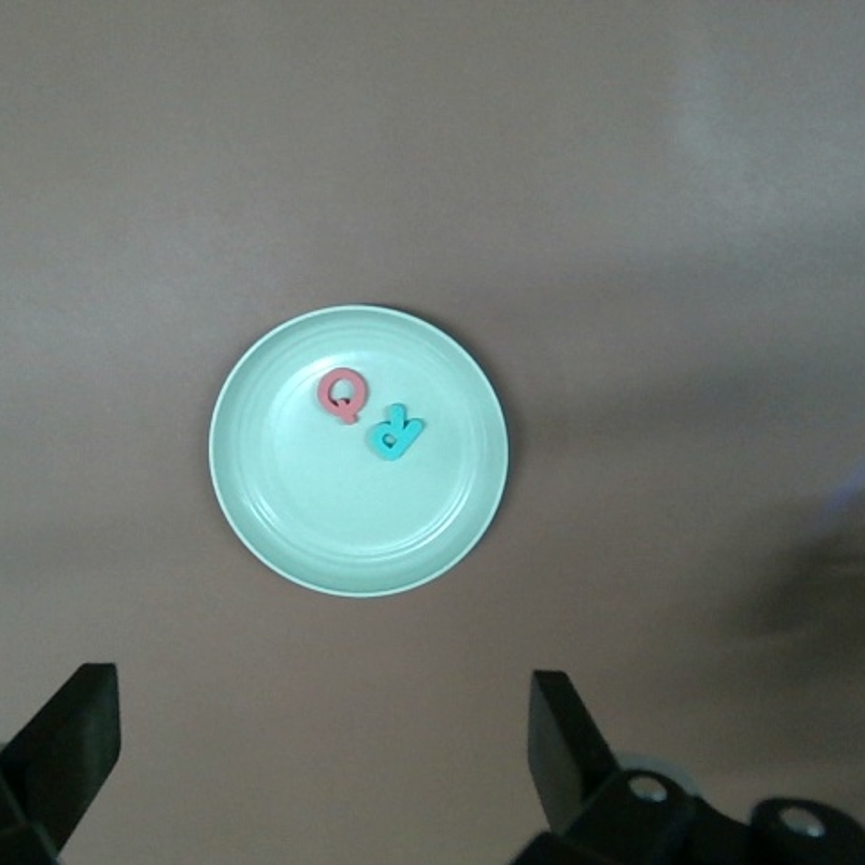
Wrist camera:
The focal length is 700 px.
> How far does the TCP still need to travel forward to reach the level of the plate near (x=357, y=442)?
32.5cm along the approach axis.
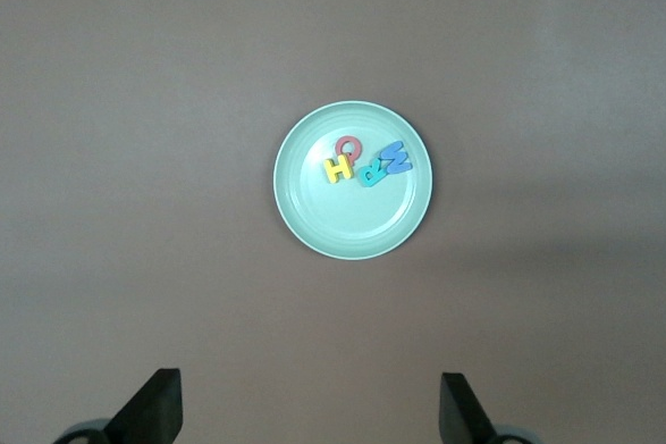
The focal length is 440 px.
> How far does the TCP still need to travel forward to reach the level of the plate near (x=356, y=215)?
42.0cm along the approach axis.
